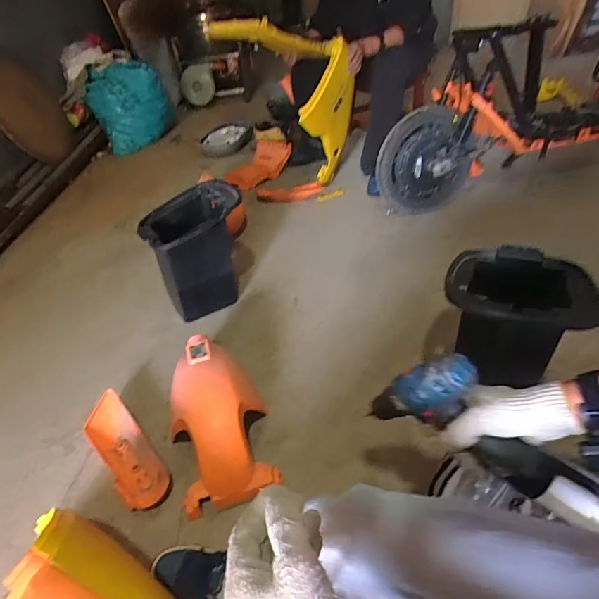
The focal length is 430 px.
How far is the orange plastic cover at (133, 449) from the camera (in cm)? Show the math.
Edges: (95, 406), (159, 505)
True size ≈ 27.9 cm
Size in the image = sqrt((159 - 95)^2 + (505 - 406)^2) = 118 px
Depth = focal length * true size / size in the image = 430 * 27.9 / 118 = 101.7 cm
